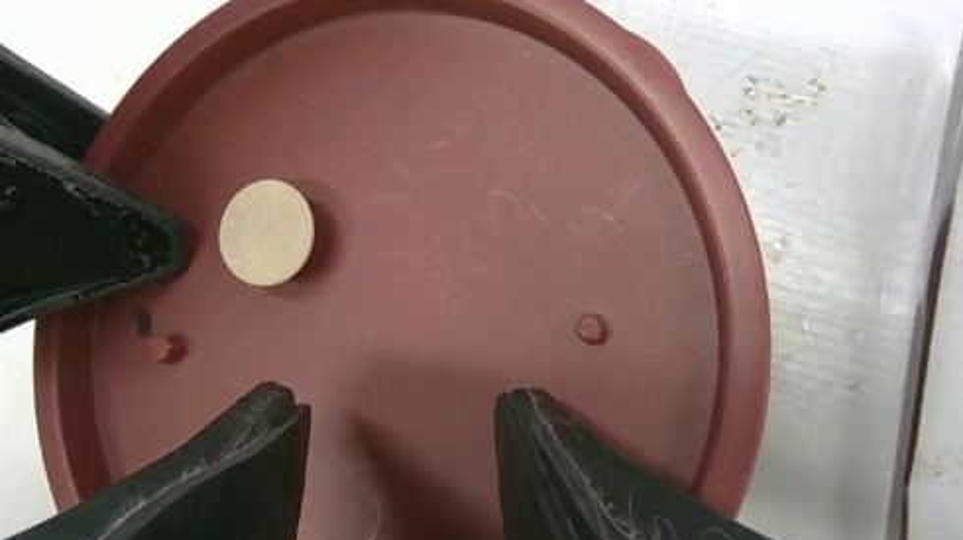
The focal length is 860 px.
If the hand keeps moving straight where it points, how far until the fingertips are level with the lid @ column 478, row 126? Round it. about 4 centimeters
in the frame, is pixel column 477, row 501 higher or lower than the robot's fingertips lower
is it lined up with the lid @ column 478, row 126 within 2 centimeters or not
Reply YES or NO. NO
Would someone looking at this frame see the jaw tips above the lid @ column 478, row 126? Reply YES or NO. NO
